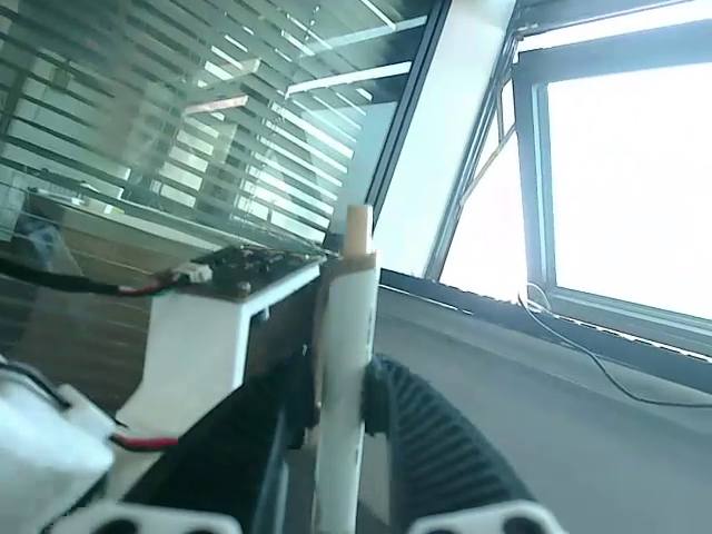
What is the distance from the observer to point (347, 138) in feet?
2.386

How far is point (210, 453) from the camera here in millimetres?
89

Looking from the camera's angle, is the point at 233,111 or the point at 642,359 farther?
the point at 233,111

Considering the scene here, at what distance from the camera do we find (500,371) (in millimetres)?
534

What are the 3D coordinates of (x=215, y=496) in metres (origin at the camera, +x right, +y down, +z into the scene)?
(-0.025, 0.036, 0.080)

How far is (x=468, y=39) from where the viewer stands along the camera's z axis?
73.3 centimetres

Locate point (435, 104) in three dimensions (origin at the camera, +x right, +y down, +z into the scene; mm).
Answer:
(92, -237, 729)

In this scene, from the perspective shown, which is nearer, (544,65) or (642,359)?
(642,359)

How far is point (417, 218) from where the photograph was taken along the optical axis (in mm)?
750

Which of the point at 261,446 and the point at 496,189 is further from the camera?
the point at 496,189

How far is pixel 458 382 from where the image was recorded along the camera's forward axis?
582mm

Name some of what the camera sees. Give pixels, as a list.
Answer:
- pen (348, 312)

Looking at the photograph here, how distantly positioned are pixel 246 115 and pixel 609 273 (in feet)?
1.783

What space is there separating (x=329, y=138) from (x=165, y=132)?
22.0cm

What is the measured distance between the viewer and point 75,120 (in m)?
0.542

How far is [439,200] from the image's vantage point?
30.05 inches

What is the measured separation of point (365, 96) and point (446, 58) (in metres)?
0.128

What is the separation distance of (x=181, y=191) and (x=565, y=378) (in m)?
0.480
